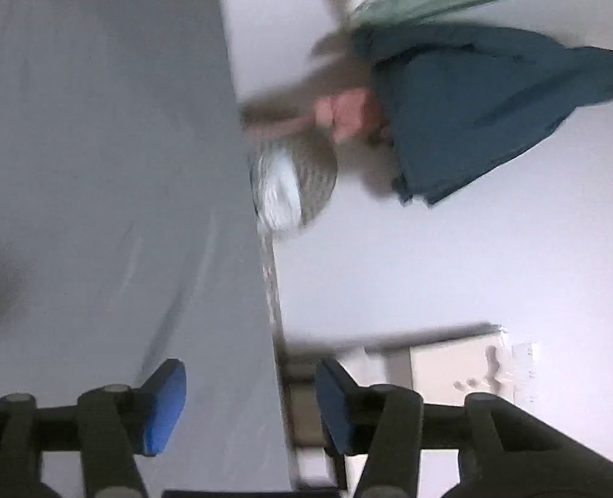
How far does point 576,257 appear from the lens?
1477 millimetres

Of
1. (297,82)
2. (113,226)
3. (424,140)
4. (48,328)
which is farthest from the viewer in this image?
(297,82)

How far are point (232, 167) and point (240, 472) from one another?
327 mm

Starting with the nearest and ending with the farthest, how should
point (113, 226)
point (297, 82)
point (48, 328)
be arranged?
point (48, 328) < point (113, 226) < point (297, 82)

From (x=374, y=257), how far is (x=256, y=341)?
4.282 feet

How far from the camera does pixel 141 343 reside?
30.8 cm

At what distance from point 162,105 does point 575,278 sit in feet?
5.16

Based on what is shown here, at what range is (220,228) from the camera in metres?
0.45

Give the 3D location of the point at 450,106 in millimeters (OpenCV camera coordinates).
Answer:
(452, -440, 1326)

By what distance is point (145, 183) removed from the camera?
1.165 feet

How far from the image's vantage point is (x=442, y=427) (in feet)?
0.29

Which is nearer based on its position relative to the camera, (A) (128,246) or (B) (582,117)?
(A) (128,246)

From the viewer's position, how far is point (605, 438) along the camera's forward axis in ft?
4.53

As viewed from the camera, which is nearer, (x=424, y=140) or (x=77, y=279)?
(x=77, y=279)

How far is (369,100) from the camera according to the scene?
1470mm

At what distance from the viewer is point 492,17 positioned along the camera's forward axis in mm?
1365

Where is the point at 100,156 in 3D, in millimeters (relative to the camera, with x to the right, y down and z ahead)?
(-151, -70, 312)

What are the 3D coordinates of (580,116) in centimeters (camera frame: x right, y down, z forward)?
(105.1, -50.3, 146.4)

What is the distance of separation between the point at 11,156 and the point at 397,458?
0.27 m

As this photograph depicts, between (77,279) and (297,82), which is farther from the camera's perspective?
(297,82)

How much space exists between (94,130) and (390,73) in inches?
50.24

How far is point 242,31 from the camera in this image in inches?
54.30

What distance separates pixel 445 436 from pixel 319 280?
5.648ft
